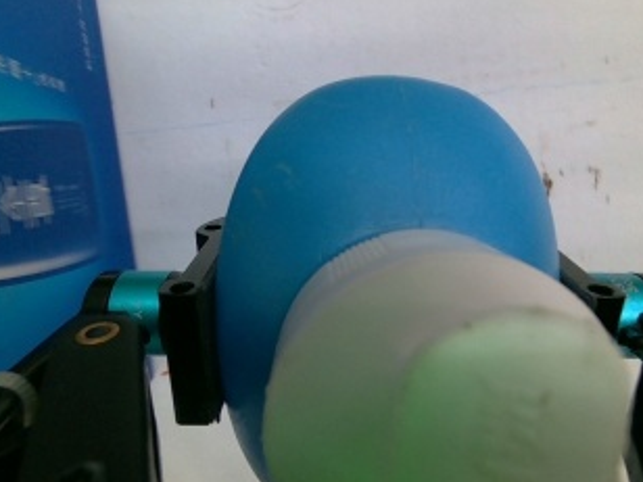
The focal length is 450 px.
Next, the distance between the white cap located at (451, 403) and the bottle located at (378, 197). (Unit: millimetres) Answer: 39 mm
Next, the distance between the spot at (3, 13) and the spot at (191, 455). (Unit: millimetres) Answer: 270 mm
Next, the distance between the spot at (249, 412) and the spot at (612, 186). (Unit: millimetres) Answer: 299 mm
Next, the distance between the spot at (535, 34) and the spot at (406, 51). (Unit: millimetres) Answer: 81 mm
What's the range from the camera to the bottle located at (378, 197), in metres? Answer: 0.080 m
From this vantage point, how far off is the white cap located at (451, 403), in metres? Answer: 0.052 m
